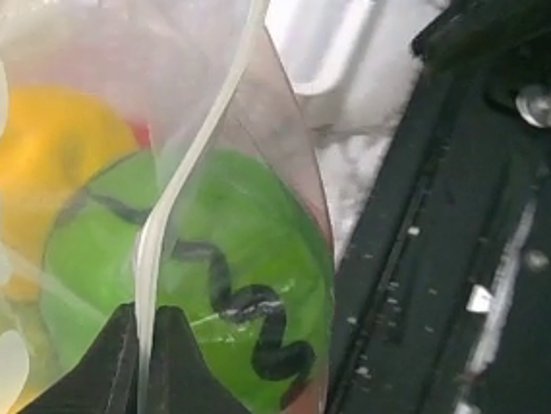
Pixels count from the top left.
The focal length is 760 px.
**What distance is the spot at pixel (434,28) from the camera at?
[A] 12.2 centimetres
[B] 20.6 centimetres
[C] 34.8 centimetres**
[A]

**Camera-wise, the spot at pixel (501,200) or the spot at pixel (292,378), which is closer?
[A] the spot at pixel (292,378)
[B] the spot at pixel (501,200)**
[A]

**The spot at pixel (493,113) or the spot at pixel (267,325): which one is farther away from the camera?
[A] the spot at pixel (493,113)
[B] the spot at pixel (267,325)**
[A]

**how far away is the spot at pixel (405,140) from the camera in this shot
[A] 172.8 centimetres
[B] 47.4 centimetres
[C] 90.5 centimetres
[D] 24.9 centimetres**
[B]

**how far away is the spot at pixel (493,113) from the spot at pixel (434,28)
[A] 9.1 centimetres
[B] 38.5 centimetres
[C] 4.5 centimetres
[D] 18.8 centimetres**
[B]

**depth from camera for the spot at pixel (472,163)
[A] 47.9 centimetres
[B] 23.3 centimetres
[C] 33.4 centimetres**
[A]

